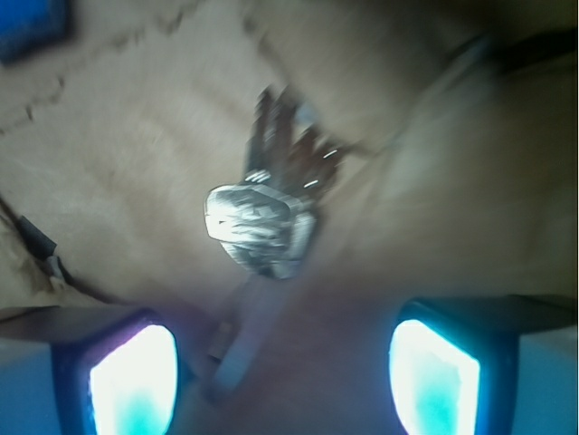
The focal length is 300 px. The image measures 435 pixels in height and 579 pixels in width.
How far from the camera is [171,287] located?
96 mm

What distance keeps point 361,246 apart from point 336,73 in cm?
6.3

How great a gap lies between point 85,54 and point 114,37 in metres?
0.011

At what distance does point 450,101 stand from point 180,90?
0.092m

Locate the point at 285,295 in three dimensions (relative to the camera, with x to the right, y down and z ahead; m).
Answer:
(0.003, 0.025, 0.101)

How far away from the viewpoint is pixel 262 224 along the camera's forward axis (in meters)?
0.100

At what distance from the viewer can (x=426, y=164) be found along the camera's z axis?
0.100 m

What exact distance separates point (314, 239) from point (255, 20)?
81 mm

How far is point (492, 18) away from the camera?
8.9 cm

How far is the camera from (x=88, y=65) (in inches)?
3.66

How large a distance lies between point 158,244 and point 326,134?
69 mm

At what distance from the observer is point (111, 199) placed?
0.305 feet

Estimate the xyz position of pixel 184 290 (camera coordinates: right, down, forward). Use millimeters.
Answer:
(-30, 22, 96)

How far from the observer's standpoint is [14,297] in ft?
0.273

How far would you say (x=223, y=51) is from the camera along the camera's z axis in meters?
0.102

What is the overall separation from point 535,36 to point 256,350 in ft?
0.438

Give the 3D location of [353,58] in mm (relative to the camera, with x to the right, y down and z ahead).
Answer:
(29, -61, 109)

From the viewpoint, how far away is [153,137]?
0.097 m
